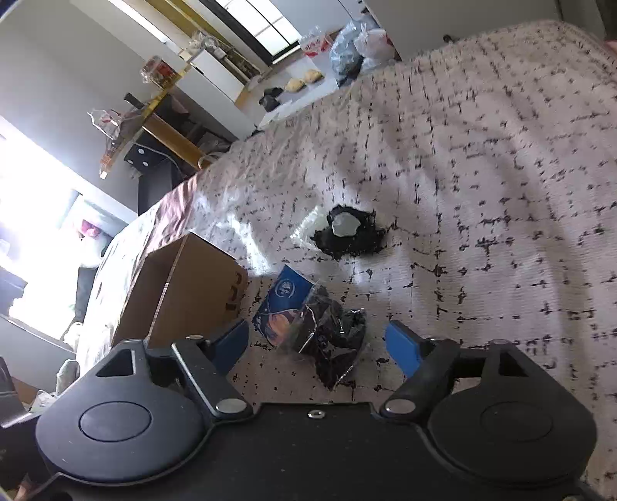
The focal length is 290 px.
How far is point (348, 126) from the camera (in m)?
0.398
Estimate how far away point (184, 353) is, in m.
0.078
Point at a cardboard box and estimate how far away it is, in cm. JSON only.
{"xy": [189, 288], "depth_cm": 28.6}
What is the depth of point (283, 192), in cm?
41.4
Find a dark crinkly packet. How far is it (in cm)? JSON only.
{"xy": [328, 333], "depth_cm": 20.5}
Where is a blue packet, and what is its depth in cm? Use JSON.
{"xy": [290, 289], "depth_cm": 26.5}
